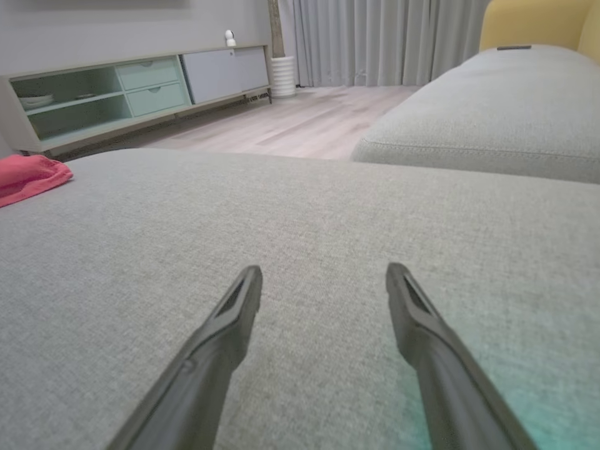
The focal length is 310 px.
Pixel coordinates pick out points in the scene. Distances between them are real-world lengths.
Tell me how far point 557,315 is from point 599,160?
0.391m

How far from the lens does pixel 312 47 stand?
3.850 m

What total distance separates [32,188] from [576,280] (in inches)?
16.21

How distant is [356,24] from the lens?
3471mm

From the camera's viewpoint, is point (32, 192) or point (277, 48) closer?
point (32, 192)

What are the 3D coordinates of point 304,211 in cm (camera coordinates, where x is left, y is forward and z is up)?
(-0.3, 19.1, 0.8)

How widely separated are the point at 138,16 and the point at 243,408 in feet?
9.718

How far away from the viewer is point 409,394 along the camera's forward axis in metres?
0.082

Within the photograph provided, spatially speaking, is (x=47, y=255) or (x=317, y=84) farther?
(x=317, y=84)

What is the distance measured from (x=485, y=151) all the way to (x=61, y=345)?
478mm

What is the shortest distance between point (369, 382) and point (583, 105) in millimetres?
600

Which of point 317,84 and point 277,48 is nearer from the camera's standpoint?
point 277,48

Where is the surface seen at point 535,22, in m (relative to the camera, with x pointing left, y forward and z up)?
(-1.572, 1.992, 1.361)

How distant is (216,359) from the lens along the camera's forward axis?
0.071 metres

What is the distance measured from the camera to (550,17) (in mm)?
1933

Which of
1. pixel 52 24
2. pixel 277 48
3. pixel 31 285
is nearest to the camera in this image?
pixel 31 285

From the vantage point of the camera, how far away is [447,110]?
505mm

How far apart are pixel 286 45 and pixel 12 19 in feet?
8.473

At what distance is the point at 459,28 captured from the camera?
299.6 cm

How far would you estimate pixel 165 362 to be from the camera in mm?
105

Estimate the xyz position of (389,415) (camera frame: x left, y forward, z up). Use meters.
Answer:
(-0.024, 0.078, -0.052)

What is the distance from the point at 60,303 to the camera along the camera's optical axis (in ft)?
0.472

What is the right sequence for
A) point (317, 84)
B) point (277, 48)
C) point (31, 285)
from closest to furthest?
point (31, 285) → point (277, 48) → point (317, 84)
